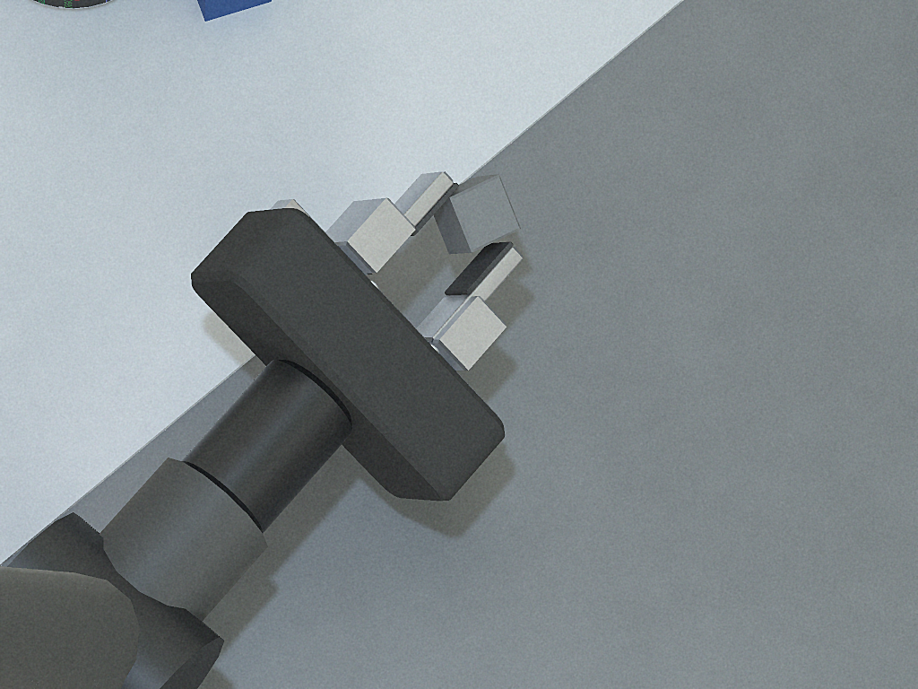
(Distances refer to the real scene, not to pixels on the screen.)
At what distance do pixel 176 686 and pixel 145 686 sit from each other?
2.6 cm

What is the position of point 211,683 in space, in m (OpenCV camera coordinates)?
(-0.096, 0.131, 1.527)

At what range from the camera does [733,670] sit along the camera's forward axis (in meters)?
1.543

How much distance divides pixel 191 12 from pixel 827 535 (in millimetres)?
337

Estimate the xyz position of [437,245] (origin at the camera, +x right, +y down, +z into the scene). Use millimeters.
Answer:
(-9, -40, 1594)

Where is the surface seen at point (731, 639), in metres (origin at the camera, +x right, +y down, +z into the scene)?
(0.107, 0.116, 1.547)

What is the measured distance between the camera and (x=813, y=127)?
1.622 metres

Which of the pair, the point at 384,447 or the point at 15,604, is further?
the point at 384,447

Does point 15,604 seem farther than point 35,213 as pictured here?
No

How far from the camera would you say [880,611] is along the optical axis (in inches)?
61.20

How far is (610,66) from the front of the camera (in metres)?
1.625

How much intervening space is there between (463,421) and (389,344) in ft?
0.136

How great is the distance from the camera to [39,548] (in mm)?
1425

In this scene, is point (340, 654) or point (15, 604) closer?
point (15, 604)

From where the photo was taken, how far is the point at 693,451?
1.572 meters

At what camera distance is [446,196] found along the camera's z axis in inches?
58.89

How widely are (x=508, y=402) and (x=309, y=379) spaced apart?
13.3 centimetres

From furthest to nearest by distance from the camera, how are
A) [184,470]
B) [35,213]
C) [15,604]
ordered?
[35,213] → [184,470] → [15,604]

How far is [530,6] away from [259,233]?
8.76 inches

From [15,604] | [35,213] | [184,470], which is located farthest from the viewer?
[35,213]

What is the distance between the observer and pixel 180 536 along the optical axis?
143.7cm

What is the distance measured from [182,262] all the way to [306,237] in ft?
0.458

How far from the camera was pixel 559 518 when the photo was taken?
61.37 inches
